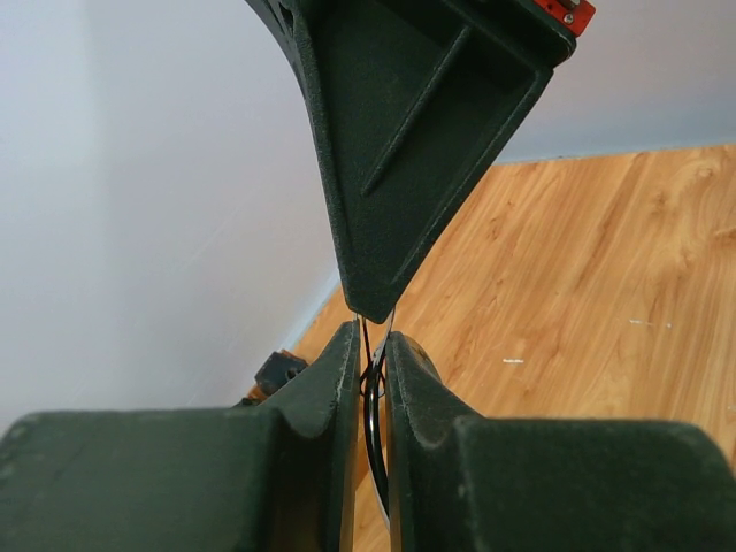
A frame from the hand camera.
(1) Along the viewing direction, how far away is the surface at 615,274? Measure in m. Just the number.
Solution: 0.550
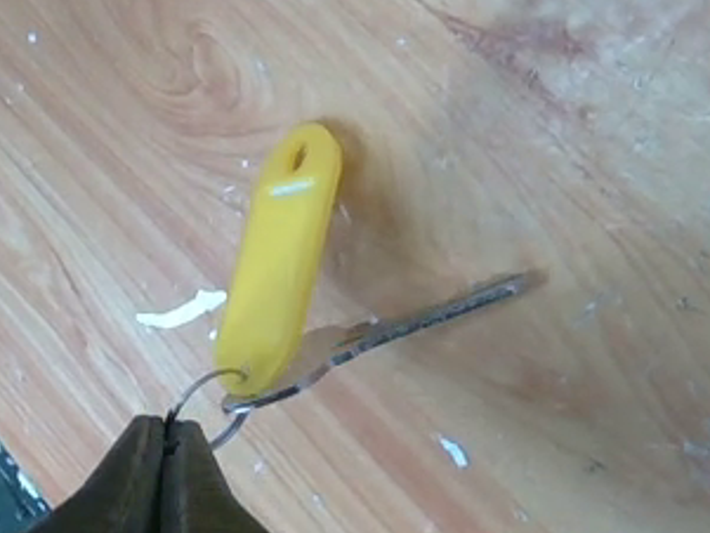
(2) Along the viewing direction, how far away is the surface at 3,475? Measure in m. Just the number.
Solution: 0.291
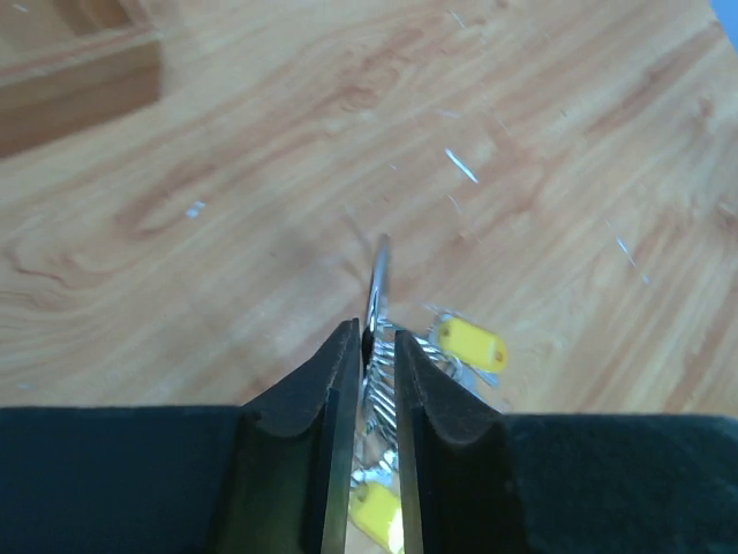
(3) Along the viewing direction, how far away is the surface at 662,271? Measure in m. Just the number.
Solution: 0.340
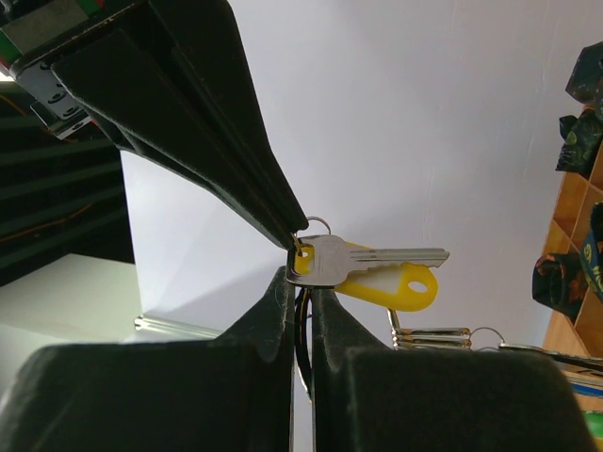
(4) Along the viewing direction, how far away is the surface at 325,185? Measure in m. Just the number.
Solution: 0.734
